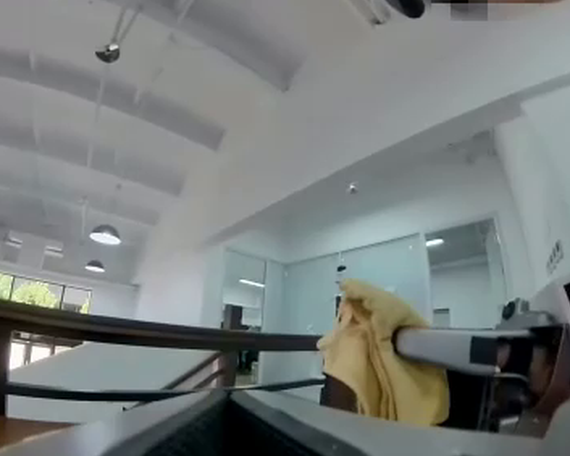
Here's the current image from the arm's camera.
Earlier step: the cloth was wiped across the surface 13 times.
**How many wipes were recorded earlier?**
13 wipes

**Please tell me the depth of the spot at (97, 207) as seen from the camera.**
~4.45 m

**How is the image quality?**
Slightly soft, with wide-angle distortion

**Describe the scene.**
The view looks up into a bright indoor space with a white beamed ceiling and hanging lamps. In front, a yellow cloth hangs near a light-coloured, arm-like part, beside dark railings. Glass panels and a window with greenery outside are in the background.

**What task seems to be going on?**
Apparently handling a cloth

**checking depth order, the spot at (417, 211) or the spot at (118, 63) nearer the camera?**
the spot at (118, 63)

**Compare the cloth near (377, 353) with the spot at (236, 222): which one is closer to the camera?**
the cloth near (377, 353)

